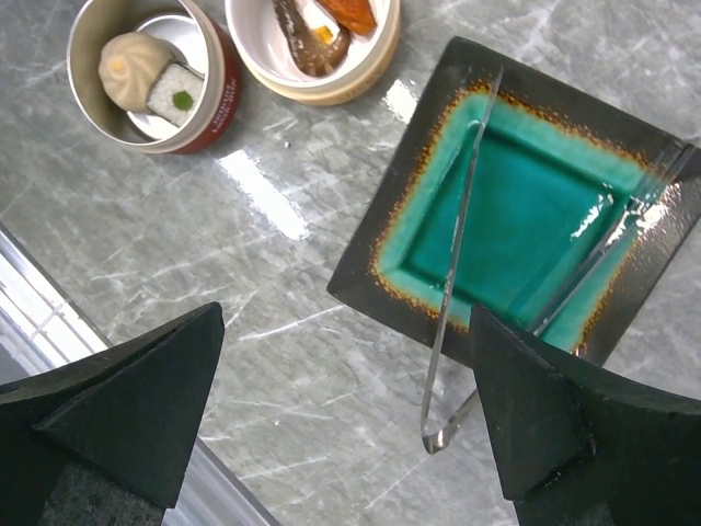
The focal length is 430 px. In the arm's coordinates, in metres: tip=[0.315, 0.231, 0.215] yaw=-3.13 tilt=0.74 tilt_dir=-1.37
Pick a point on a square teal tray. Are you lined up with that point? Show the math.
Square teal tray: at (565, 158)
Where the gripper would land, going straight down: (395, 248)
Error right in the picture ~ 0.119 m
Error up in the picture ~ 0.067 m
Picture right, in the arm's axes = (cos(yaw), sin(yaw)) = (cos(-3.13), sin(-3.13)) = (-1.000, -0.012)
Picture up, in the arm's axes = (-sin(yaw), cos(yaw)) = (0.012, -1.000)
Move = error right * picture right + error up * picture up = 0.119 * (-1.000, -0.012) + 0.067 * (0.012, -1.000) = (-0.118, -0.068) m
New position = tip + move = (0.315, 0.231) + (-0.118, -0.068) = (0.197, 0.163) m
Length of the move = sqrt((-0.118)**2 + (-0.068)**2) = 0.136 m
Lined up (within 0.02 m)? 0.136 >= 0.02, so no
